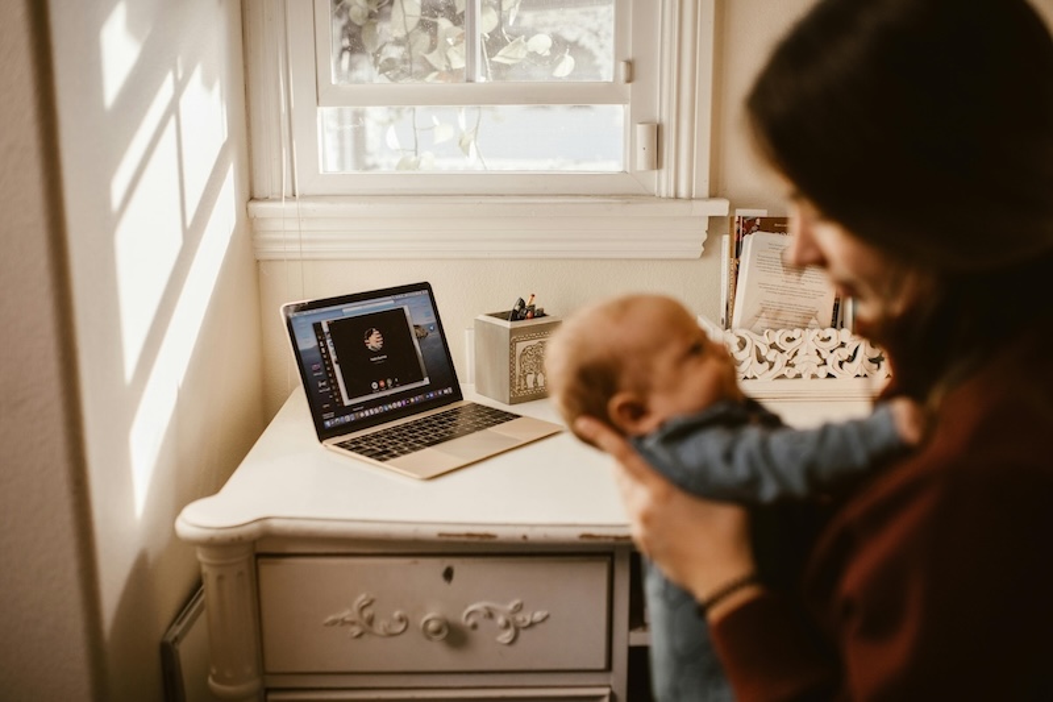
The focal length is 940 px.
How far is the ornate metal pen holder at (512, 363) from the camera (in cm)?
166.1
